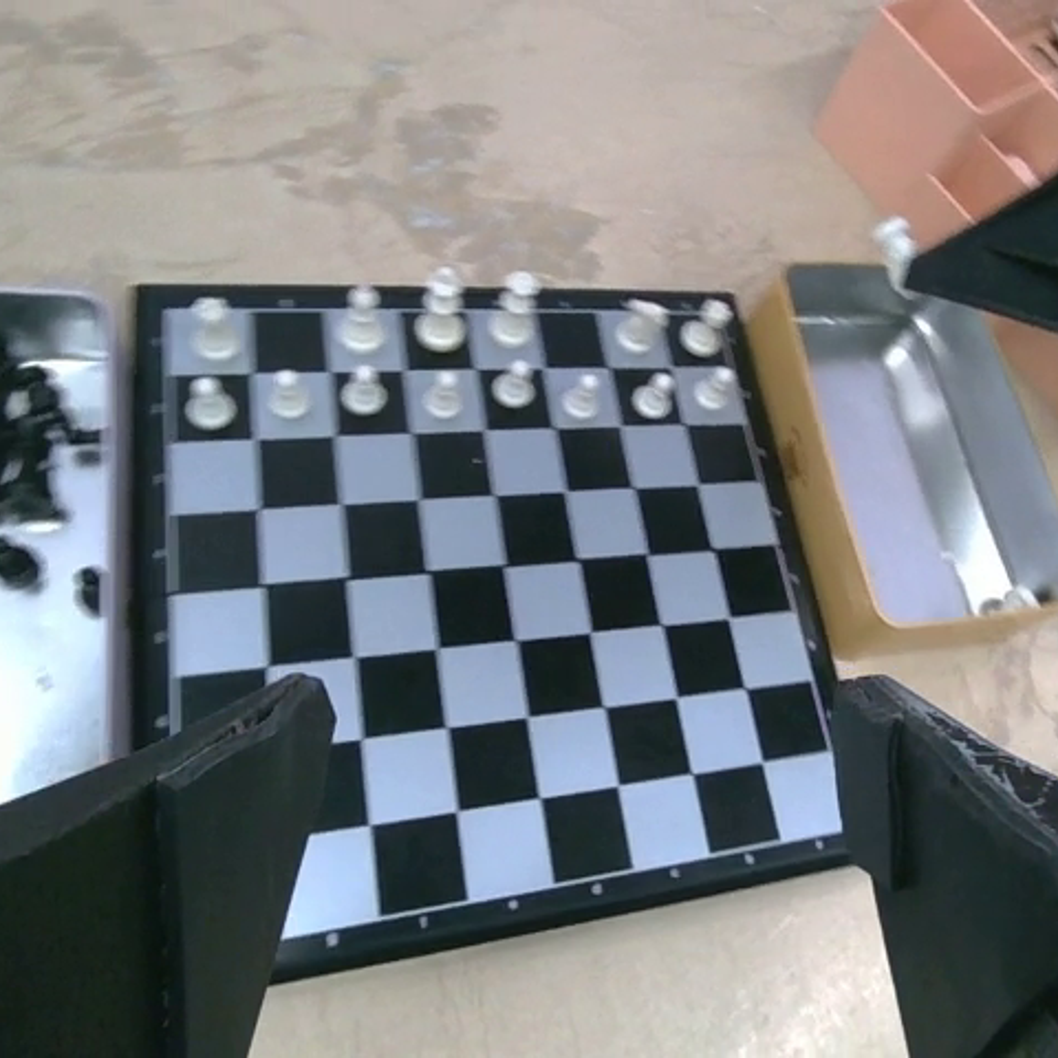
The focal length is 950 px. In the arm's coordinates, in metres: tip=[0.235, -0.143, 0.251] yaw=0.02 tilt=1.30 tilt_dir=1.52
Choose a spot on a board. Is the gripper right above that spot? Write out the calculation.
Board: at (514, 567)
Spot straight below the gripper: (459, 874)
Offset right in the image ≈ 0.011 m
Offset up in the image ≈ 0.121 m
Image right, in the arm's axes = (cos(yaw), sin(yaw)) = (cos(0.02), sin(0.02)) = (1.000, 0.020)
Image up, in the arm's axes = (-sin(yaw), cos(yaw)) = (-0.020, 1.000)
Move = offset right * image right + offset up * image up = 0.011 * (1.000, 0.020) + 0.121 * (-0.020, 1.000) = (0.009, 0.121) m
Target = tip + move = (0.235, -0.143) + (0.009, 0.121) = (0.244, -0.022) m
Distance to move = sqrt(0.009^2 + 0.121^2) = 0.121 m
Lined up (within 0.02 m)? 0.121 >= 0.02, so no
